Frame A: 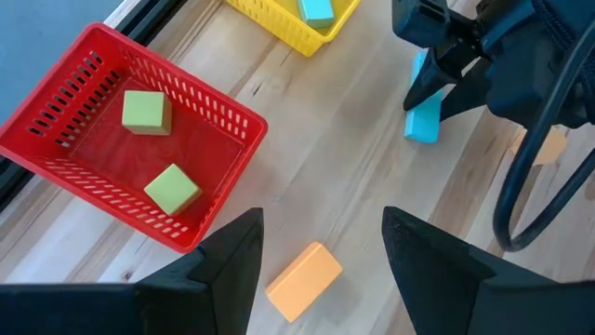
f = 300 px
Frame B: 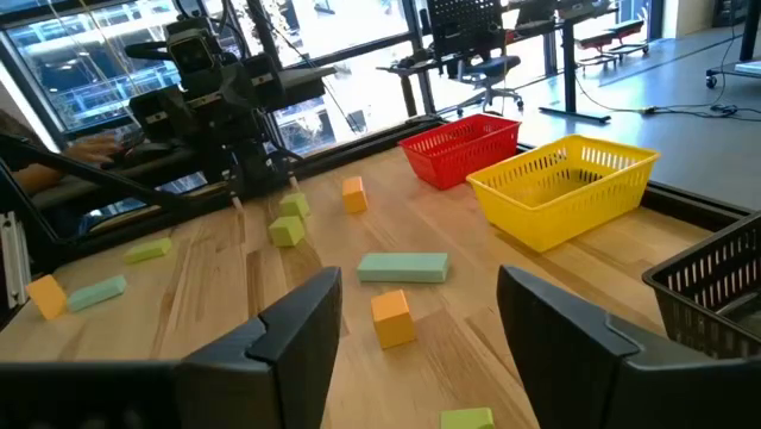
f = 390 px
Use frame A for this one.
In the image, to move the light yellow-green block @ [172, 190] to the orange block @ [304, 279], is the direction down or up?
down
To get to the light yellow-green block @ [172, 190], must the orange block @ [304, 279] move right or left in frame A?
left
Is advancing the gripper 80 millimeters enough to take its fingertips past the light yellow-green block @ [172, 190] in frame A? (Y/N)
N
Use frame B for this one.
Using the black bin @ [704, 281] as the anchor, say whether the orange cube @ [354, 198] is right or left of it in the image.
left
